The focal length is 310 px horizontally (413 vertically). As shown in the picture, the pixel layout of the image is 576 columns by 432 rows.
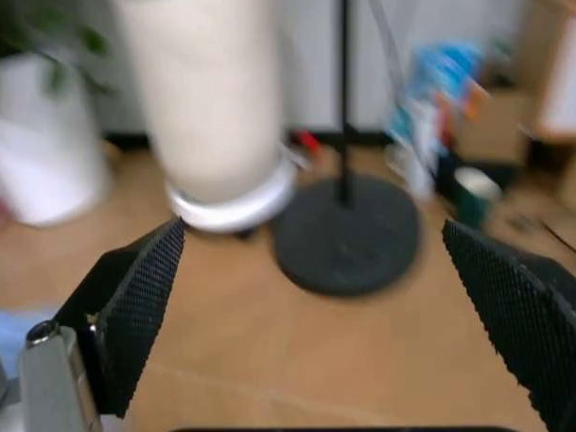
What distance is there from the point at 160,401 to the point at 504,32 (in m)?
1.159

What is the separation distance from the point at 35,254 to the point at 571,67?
157.8 centimetres

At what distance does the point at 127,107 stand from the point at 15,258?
0.664 meters

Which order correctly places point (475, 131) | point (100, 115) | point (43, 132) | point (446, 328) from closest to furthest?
1. point (446, 328)
2. point (475, 131)
3. point (43, 132)
4. point (100, 115)

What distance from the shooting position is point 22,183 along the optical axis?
103.5 centimetres

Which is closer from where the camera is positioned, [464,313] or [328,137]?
[464,313]

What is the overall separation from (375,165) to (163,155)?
723 millimetres

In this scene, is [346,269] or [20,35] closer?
[346,269]

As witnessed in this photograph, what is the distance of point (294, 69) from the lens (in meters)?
1.176

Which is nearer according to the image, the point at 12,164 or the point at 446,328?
the point at 446,328

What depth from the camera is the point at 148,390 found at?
0.627 m

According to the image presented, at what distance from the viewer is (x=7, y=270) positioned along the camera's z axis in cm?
97.2

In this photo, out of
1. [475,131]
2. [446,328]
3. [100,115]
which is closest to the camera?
[446,328]

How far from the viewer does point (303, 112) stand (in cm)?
123.7

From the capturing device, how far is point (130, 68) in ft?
4.370

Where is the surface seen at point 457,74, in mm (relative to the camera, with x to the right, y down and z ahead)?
(506, -318, 920)

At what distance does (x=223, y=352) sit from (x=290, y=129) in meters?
0.793

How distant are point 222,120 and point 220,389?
1.514 feet

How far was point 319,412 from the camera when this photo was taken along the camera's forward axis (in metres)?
0.561

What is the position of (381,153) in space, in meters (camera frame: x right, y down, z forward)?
(0.360, -0.180, 1.181)

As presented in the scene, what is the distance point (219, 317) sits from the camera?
0.738 m

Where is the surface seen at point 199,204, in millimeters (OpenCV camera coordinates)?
(-257, -25, 877)

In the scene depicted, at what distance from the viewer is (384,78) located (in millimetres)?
1110
